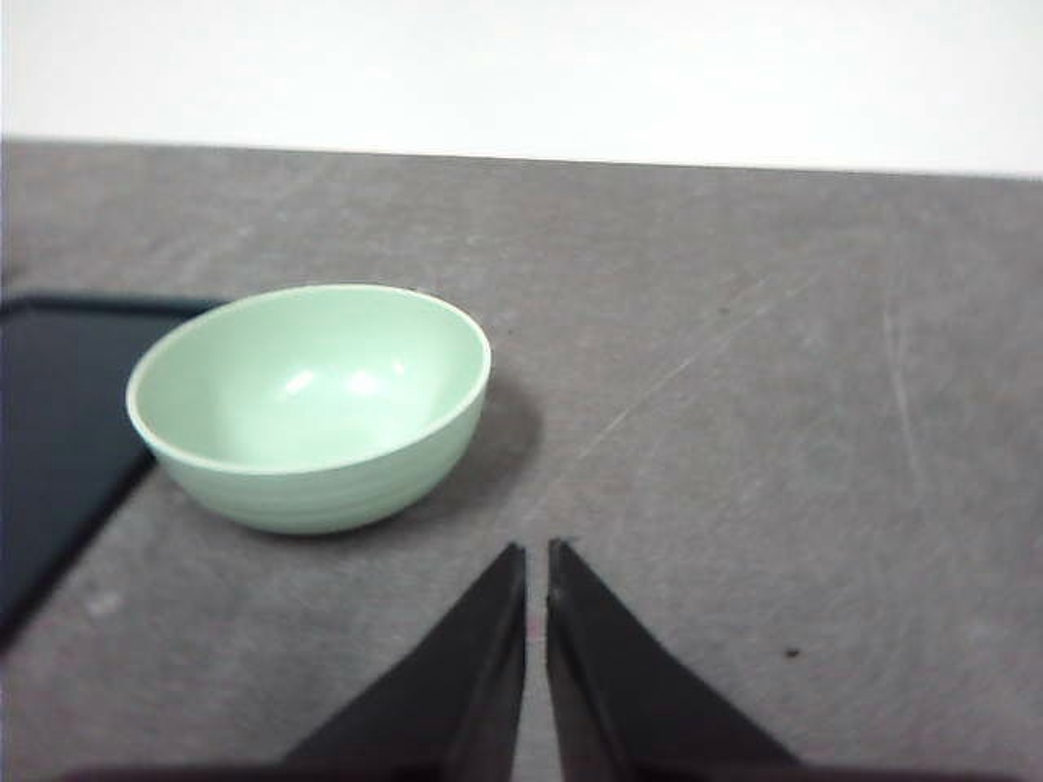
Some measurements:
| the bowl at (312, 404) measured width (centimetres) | 12.4 |
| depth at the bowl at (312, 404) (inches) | 14.1 |
